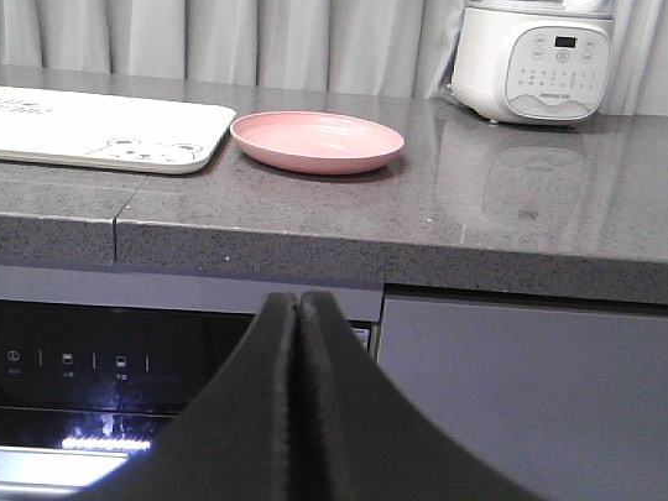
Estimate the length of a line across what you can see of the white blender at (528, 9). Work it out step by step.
True size ≈ 20.6 cm
Endpoints: (470, 1), (612, 21)
Size in pixels = √((612 - 470)² + (21 - 1)²) = 143 px
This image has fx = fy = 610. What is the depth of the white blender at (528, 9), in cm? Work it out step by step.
Depth = focal length × true size / size in pixels = 610 × 20.6 / 143 = 87.9 cm
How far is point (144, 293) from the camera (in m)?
0.530
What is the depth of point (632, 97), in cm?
109.9
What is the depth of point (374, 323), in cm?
54.3
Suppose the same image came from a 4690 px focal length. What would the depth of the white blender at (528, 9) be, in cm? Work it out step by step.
Depth = focal length × true size / size in pixels = 4690 × 20.6 / 143 = 675.6 cm
